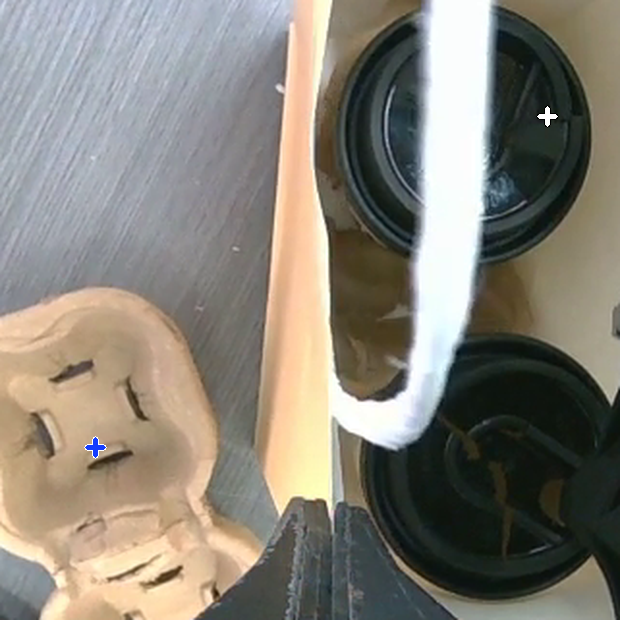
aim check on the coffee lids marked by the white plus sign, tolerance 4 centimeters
No
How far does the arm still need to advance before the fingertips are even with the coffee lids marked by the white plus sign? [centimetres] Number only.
17.1
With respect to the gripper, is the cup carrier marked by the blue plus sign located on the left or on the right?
left
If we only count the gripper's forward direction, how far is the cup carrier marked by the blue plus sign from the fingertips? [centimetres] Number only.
13.8
